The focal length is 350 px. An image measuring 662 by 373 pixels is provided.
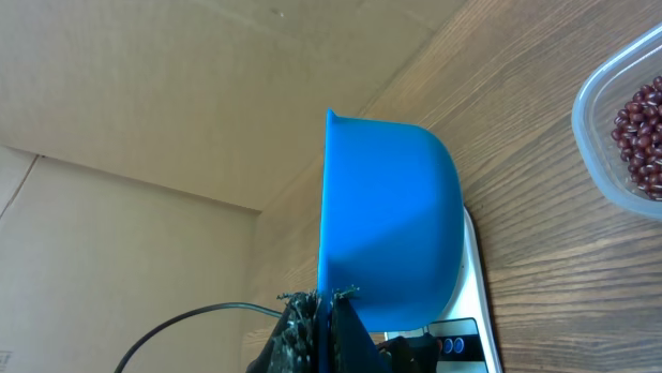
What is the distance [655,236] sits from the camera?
0.25 meters

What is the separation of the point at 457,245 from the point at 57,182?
1.08 meters

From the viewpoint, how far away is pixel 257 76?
62.2 centimetres

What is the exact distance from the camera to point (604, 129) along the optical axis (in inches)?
9.40

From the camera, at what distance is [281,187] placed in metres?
0.96

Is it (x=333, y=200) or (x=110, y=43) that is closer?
(x=333, y=200)

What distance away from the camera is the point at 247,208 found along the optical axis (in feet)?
3.66

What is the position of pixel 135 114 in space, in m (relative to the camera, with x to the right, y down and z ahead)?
(-0.403, -0.149, 0.710)

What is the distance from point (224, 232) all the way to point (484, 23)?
879 mm

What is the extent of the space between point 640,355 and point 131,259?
99.5cm

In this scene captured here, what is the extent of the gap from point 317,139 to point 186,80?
0.958 feet

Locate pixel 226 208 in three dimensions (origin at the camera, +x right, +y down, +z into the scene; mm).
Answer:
(-327, 69, 1087)

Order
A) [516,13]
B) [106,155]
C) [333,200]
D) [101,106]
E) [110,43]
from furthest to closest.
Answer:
[106,155]
[101,106]
[110,43]
[516,13]
[333,200]

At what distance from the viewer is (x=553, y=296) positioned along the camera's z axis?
295 mm

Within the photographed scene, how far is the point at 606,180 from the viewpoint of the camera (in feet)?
0.71

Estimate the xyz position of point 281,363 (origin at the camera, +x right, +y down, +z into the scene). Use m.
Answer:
(-0.008, 0.030, 0.058)

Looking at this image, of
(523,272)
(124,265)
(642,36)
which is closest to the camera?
(642,36)

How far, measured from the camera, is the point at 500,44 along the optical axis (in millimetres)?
412

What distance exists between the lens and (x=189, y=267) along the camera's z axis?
3.190 ft

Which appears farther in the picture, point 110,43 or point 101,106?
point 101,106

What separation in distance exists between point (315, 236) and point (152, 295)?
49.7 centimetres

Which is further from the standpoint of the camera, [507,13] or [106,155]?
[106,155]

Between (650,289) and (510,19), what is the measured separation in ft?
1.04
